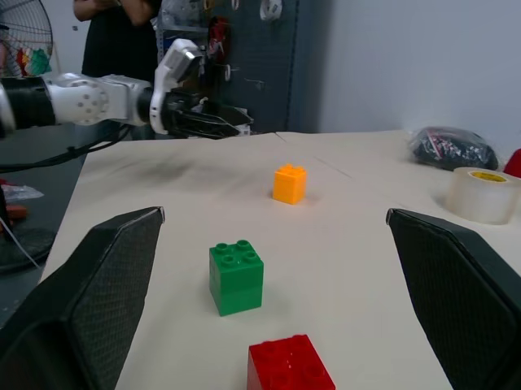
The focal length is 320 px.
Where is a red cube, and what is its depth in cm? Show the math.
Position in the image: (291, 366)
Endpoints: (248, 362), (322, 362)
Size in the image = 322 - 248 = 74 px
Actual size: about 3.4 cm
Distance = focal length * actual size / size in the image = 320 * 3.4 / 74 = 14.7 cm
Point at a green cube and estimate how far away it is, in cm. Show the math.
Position in the image: (237, 276)
Endpoints: (236, 242), (236, 312)
Size in the image = 312 - 242 = 70 px
Actual size: about 4.9 cm
Distance = focal length * actual size / size in the image = 320 * 4.9 / 70 = 22.4 cm
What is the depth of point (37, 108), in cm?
35.1
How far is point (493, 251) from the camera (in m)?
0.068
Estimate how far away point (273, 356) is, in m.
0.150
